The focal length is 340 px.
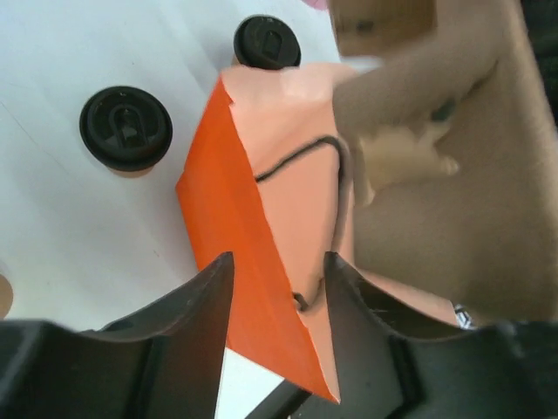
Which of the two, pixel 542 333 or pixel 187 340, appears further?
pixel 187 340

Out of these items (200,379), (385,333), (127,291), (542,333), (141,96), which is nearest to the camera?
(542,333)

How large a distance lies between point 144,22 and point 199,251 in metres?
0.329

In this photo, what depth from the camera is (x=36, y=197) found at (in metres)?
0.376

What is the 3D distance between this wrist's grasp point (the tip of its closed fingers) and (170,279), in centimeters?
31.3

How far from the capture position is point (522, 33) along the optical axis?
0.274 feet

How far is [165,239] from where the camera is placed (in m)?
0.425

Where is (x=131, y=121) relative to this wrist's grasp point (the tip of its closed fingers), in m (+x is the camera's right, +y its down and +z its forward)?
(-0.155, -0.109, 0.187)

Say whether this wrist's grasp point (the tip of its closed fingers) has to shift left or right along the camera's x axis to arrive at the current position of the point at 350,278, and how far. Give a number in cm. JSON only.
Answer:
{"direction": "right", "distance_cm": 2.2}

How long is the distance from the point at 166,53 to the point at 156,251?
27.5 centimetres

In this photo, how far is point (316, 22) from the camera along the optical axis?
57.8 centimetres

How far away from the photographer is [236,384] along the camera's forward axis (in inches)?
16.99

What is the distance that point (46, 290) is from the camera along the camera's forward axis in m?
0.366

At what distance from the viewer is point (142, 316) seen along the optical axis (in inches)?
2.98

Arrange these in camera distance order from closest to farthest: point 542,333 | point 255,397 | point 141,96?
point 542,333 < point 141,96 < point 255,397

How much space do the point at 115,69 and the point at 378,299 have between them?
47.4cm

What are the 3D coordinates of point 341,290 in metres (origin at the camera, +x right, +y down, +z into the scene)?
(0.018, 0.025, 0.108)

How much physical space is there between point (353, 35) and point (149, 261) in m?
0.366

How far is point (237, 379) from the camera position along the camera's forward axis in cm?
43.3

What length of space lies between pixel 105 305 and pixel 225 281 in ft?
1.099

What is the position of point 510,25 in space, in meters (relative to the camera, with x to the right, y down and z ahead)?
(0.056, -0.046, 0.083)

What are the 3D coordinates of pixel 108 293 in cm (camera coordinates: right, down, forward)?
(-20.9, 9.6, 39.0)

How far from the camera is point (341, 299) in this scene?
4.25 inches

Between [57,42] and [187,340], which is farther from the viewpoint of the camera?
[57,42]

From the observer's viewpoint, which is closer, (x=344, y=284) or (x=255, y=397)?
(x=344, y=284)

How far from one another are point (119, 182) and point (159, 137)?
4.41 inches

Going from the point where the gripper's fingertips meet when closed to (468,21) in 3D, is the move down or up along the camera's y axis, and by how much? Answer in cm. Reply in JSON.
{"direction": "up", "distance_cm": 6.7}
